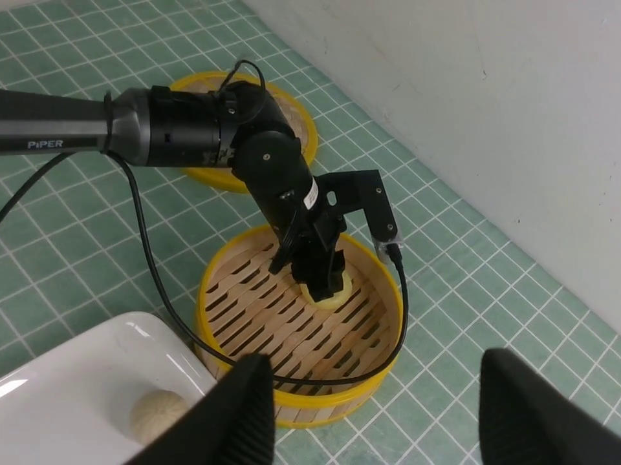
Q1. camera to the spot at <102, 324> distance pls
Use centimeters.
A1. 60.5 cm.

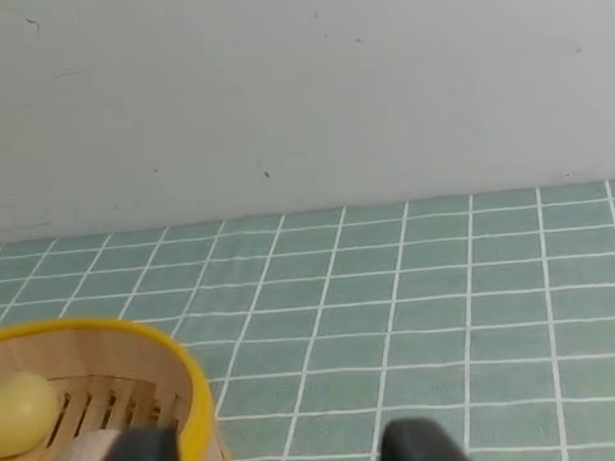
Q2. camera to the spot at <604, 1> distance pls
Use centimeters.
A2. 80.4 cm.

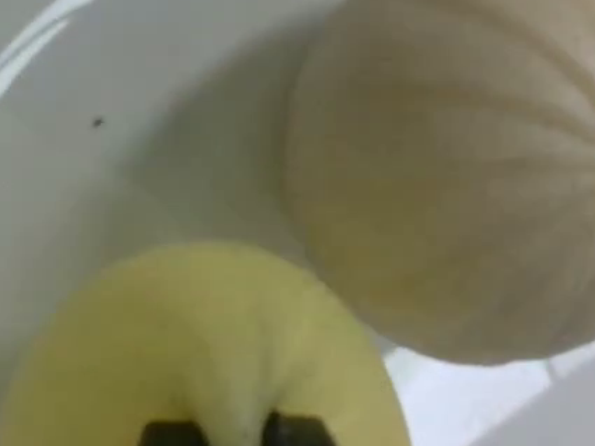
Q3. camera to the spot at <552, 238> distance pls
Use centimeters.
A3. 13.7 cm.

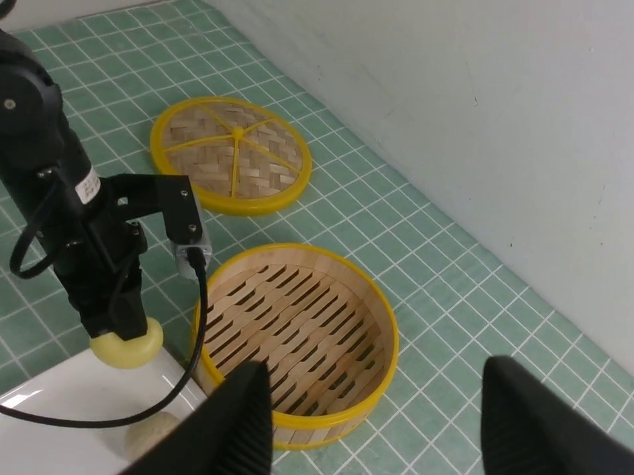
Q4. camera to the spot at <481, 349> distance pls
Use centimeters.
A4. 77.4 cm.

